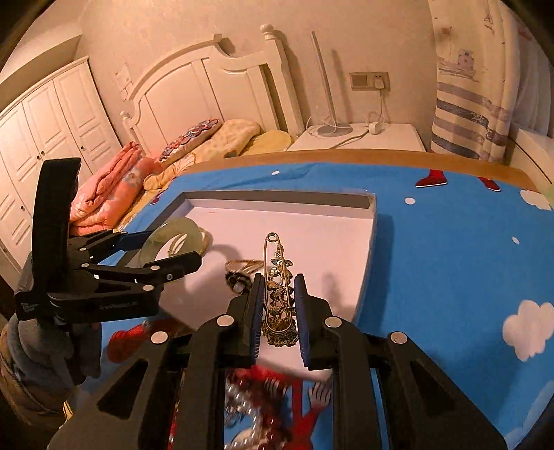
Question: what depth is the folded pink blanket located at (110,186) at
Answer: Looks like 83.5 cm.

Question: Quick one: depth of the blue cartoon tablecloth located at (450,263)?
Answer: The blue cartoon tablecloth located at (450,263) sits about 14.4 cm away.

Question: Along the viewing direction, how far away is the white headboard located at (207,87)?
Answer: It's roughly 94.1 cm from the lens.

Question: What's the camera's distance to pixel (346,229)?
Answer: It's about 20.9 cm away.

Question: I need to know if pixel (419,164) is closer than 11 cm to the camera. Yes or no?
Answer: No.

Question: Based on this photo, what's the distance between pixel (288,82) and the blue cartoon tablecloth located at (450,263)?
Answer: About 95.9 cm.

